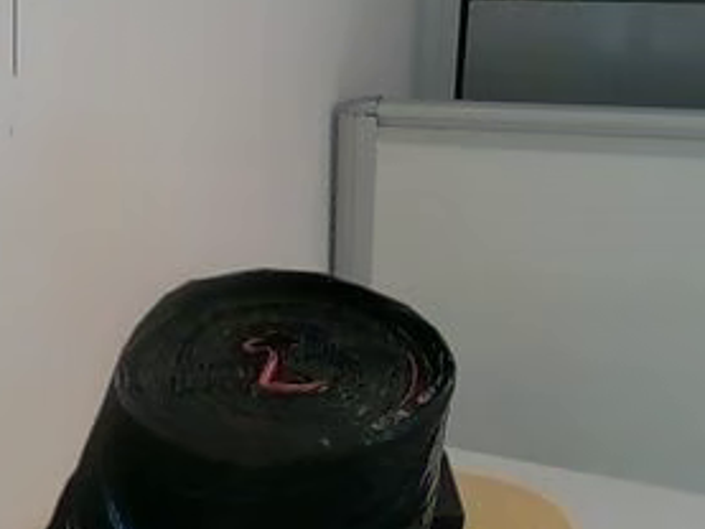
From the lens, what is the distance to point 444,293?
2.952 ft

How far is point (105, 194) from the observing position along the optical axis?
1.754ft

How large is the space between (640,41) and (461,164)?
0.53 m

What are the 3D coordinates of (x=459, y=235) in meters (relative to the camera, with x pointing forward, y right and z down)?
(0.887, 0.090, -0.023)

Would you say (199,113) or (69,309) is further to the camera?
(199,113)

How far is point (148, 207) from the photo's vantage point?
586mm

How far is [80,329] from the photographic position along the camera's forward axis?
0.53 meters

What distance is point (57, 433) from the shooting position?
20.37 inches

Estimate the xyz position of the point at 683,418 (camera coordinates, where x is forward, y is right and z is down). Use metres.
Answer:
(0.878, 0.282, 0.133)

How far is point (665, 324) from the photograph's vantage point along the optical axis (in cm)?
86.5

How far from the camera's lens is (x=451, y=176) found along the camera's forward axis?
87.8 centimetres

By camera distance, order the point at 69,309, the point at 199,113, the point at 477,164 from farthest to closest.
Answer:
the point at 477,164 > the point at 199,113 > the point at 69,309

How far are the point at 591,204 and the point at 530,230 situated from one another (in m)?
0.05

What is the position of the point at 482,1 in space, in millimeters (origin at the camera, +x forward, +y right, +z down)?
(1312, 157, -323)

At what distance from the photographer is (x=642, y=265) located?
85.9cm

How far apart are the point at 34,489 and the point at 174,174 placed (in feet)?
0.69

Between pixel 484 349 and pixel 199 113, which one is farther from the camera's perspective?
pixel 484 349

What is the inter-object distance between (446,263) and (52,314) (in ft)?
1.51

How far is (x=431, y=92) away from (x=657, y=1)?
11.50 inches

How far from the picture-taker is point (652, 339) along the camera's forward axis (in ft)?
2.85

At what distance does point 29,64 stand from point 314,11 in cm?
40.6

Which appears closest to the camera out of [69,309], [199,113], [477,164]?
[69,309]
